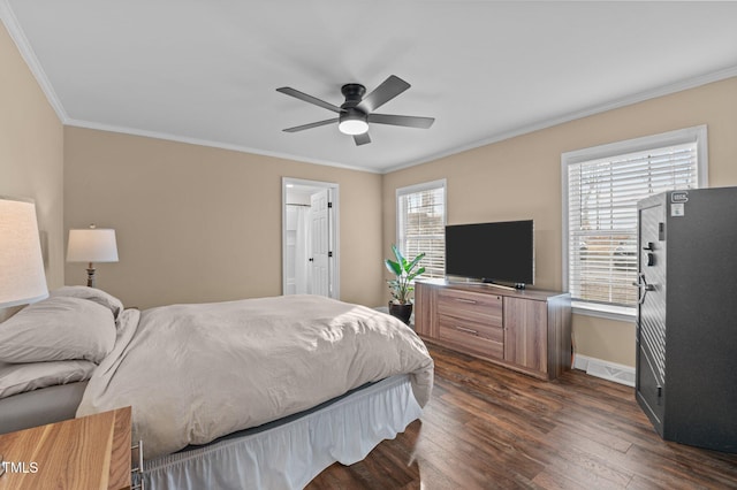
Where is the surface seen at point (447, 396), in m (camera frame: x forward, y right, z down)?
(2.67, 0.65, 1.25)

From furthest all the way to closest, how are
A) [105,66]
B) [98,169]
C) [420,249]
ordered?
[420,249]
[98,169]
[105,66]

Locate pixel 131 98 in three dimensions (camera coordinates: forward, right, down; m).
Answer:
(2.82, -2.06, -1.28)

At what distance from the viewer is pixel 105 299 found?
2.11 metres

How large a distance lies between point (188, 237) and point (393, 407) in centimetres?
314

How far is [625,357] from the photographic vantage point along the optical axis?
289 cm

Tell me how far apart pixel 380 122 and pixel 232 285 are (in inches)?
112

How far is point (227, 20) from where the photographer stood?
1854 mm

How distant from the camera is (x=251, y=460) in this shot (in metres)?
1.49

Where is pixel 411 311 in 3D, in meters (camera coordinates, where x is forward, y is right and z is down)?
(4.87, 0.65, 0.99)

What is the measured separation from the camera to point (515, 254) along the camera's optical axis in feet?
11.4

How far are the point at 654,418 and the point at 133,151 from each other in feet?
17.1

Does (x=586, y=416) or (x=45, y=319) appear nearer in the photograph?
(x=45, y=319)

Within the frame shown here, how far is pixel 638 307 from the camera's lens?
2504 millimetres

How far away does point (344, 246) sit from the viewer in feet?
17.0

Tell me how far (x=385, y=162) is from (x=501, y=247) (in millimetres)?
2313

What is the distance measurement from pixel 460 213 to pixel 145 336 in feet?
12.0

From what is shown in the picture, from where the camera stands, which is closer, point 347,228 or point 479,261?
point 479,261

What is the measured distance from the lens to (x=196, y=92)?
8.92 ft

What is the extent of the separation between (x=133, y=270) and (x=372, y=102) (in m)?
3.18

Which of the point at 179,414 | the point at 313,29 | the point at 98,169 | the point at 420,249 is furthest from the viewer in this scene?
the point at 420,249

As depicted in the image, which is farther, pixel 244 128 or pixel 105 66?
pixel 244 128

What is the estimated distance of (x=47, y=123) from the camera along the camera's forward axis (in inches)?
108
